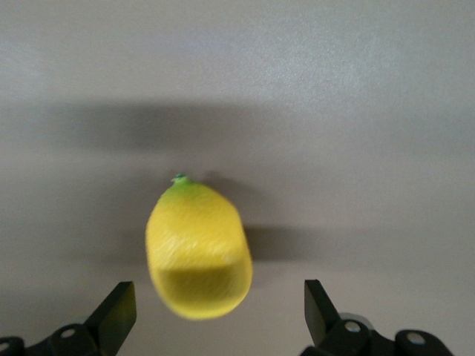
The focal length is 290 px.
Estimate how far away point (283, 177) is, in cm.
19.7
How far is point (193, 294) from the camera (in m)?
0.16
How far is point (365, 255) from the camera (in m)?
0.21
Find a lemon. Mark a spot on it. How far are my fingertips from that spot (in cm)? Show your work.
Where the fingertips would meet: at (220, 283), depth ≈ 16.4 cm
Lemon: at (198, 256), depth ≈ 15.4 cm
Forward = object depth - fingertip depth = 15.4 - 16.4 = -1.0 cm
Right of the fingertips ≈ -1.1 cm
Down from the fingertips ≈ -1.8 cm
Total distance = √(forward² + right² + down²) = √((-1.0)² + (-1.1)² + (-1.8)²) = 2.3 cm
